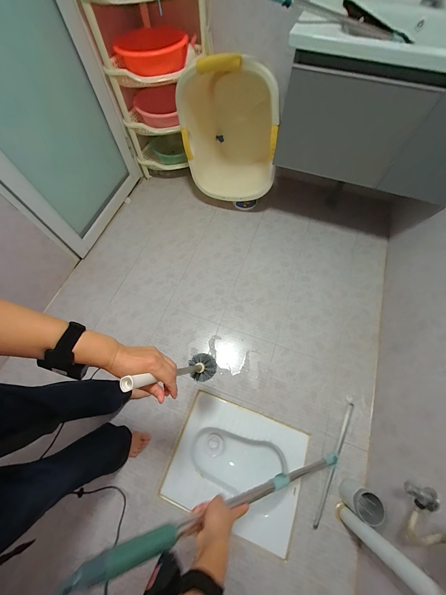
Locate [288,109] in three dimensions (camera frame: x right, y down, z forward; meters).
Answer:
(0.249, -0.720, 0.845)

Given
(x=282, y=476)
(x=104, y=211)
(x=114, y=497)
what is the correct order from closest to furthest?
1. (x=282, y=476)
2. (x=114, y=497)
3. (x=104, y=211)

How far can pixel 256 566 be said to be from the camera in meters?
0.835

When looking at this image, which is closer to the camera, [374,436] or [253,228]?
[374,436]

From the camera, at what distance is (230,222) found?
4.456 ft

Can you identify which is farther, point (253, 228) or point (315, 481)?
point (253, 228)

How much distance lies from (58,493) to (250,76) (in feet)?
5.031

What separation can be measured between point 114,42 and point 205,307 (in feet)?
3.786

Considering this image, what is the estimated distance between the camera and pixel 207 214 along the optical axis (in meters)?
1.370

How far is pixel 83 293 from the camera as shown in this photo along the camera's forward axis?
1160mm

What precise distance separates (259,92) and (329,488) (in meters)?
1.782

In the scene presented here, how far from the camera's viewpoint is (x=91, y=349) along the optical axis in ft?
1.120

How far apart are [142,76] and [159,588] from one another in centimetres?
151.1

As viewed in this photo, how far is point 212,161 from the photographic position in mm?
1382

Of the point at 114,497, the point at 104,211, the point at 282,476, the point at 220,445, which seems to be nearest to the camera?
the point at 282,476

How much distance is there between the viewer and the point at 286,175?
132.0 cm

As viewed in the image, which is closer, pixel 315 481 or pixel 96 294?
pixel 315 481

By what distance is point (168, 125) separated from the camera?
1176 millimetres

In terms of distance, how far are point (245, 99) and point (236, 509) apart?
155.1 cm

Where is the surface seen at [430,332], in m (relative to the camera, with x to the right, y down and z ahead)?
(0.766, 0.129, 0.816)

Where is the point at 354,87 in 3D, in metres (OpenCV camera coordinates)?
(0.447, -0.715, 0.751)

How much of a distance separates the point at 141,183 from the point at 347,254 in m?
1.364

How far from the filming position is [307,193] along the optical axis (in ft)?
4.461
